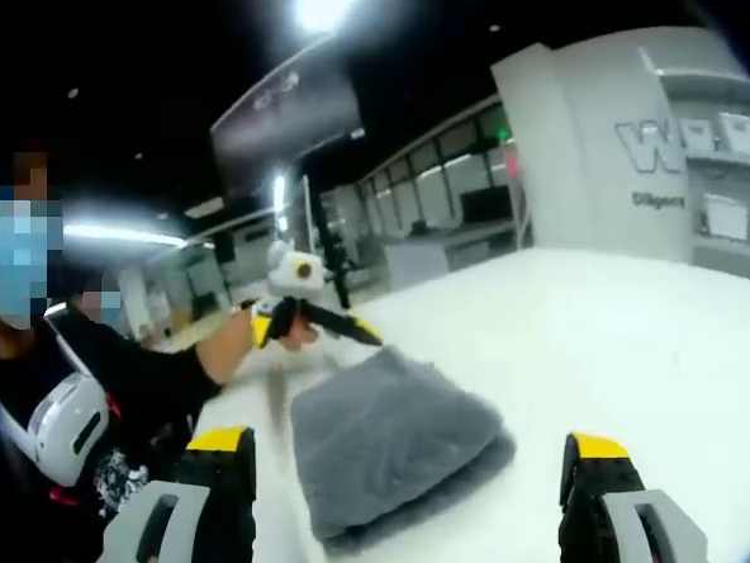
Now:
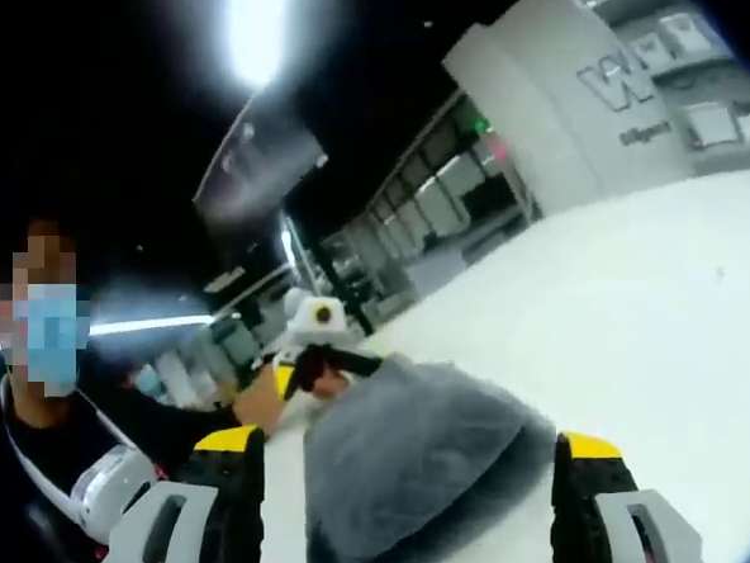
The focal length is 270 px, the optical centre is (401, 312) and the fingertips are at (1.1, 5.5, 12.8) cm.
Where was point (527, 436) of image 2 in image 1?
[500, 439]
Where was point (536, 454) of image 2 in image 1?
[504, 454]
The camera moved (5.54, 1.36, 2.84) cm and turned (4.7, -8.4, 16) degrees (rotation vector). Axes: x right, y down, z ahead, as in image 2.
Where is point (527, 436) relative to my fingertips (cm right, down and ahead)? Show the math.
Match in image 1: (500, 439)
Lens distortion: too large to triangulate
Depth by eye: about 14.2 cm
Right of the camera: about 7.9 cm
Down from the camera: about 7.8 cm
From the fingertips = (right, down, depth) - fingertips = (7.9, 7.8, 14.2) - (1.1, 5.5, 12.8) = (6.8, 2.3, 1.4) cm
If I closed now, would that point be between the fingertips? no
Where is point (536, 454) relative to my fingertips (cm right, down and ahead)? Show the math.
Match in image 1: (504, 454)
Lens distortion: too large to triangulate
Depth by eye: about 13.4 cm
Right of the camera: about 8.3 cm
Down from the camera: about 8.8 cm
From the fingertips = (right, down, depth) - fingertips = (8.3, 8.8, 13.4) - (1.1, 5.5, 12.8) = (7.2, 3.3, 0.6) cm
If I closed now, would that point be between the fingertips? no
